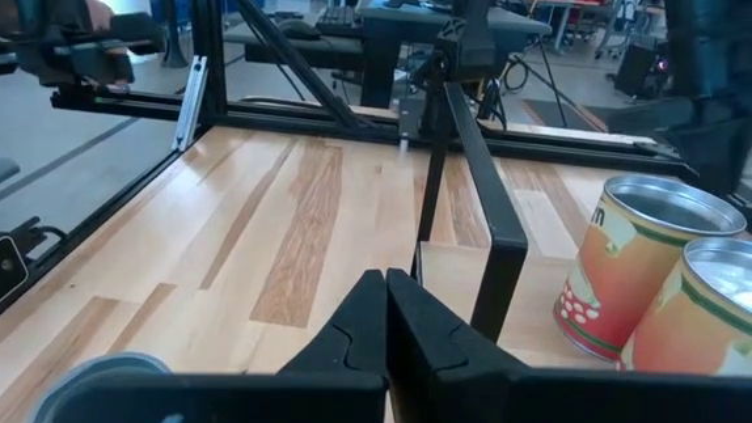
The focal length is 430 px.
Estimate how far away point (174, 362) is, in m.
0.300
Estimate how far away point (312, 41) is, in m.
1.053
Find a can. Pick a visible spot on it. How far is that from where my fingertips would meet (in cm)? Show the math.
Where the fingertips would meet: pixel (378, 291), depth ≈ 10.9 cm
Can: pixel (630, 216), depth ≈ 23.1 cm
Ahead = object depth - fingertip depth = 23.1 - 10.9 = 12.2 cm
Right of the fingertips ≈ 15.1 cm
Down from the fingertips ≈ -2.0 cm
Distance = √(ahead² + right² + down²) = √(12.2² + 15.1² + (-2.0)²) = 19.5 cm
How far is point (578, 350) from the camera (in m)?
0.275
